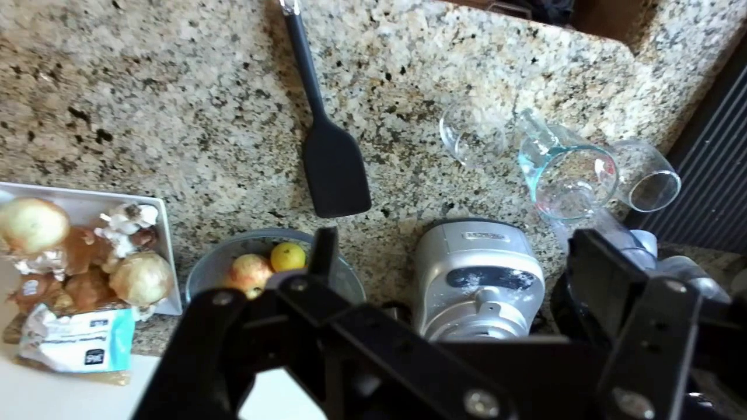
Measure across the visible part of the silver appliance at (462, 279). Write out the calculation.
Real size ≈ 19.8 cm
Edges: (416, 279), (544, 281)
Apparent size = sqrt((544 - 416)^2 + (281 - 279)^2) = 128 px
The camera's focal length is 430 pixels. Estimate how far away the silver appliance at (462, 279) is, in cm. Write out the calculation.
Depth = focal length * real size / apparent size = 430 * 19.8 / 128 = 66.5 cm
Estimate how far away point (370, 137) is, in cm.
65.9
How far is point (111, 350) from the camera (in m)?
0.727
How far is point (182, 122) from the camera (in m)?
0.638
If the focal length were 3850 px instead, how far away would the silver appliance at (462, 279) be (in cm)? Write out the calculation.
Depth = focal length * real size / apparent size = 3850 * 19.8 / 128 = 595.5 cm
